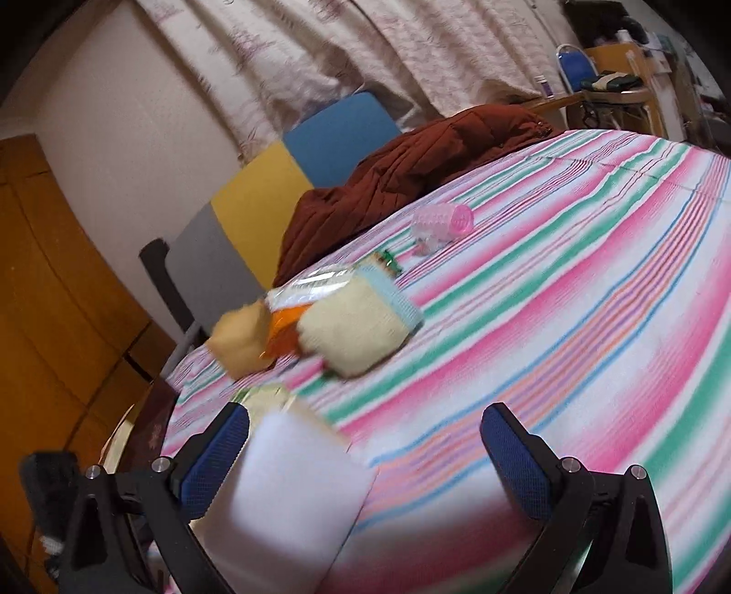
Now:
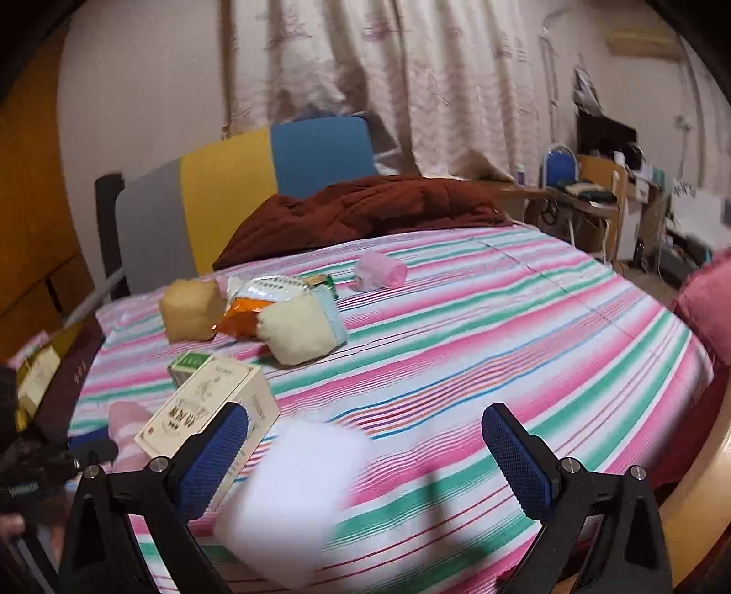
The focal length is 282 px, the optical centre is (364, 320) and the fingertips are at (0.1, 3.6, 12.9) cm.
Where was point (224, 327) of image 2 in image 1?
[274, 349]
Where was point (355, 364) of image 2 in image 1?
[438, 349]
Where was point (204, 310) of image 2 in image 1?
[253, 337]
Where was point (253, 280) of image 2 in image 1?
[292, 285]
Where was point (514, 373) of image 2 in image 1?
[650, 300]
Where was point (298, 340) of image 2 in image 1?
[353, 340]
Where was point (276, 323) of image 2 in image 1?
[318, 327]
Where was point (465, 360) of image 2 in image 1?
[584, 301]
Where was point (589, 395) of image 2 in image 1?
out of view
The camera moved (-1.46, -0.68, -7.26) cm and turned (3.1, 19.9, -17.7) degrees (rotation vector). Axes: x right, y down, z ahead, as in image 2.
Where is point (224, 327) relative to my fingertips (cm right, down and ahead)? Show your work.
Match in image 1: (274, 349)
Lens distortion: too large to triangulate
Estimated depth ≈ 27.1 cm
Right of the camera ≈ -14.8 cm
Down from the camera ≈ 0.7 cm
From the fingertips = (right, down, depth) - fingertips = (-14.8, 0.7, 27.1) - (0.1, 3.6, 12.9) = (-14.9, -2.9, 14.2) cm
Between the fingers? no
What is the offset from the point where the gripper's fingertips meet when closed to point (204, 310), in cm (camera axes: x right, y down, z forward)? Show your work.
Match in image 1: (253, 337)
Lens distortion: too large to triangulate
Estimated depth ≈ 29.0 cm
Right of the camera ≈ -18.5 cm
Down from the camera ≈ -1.1 cm
From the fingertips = (right, down, depth) - fingertips = (-18.5, -1.1, 29.0) - (0.1, 3.6, 12.9) = (-18.6, -4.7, 16.1) cm
Between the fingers? no
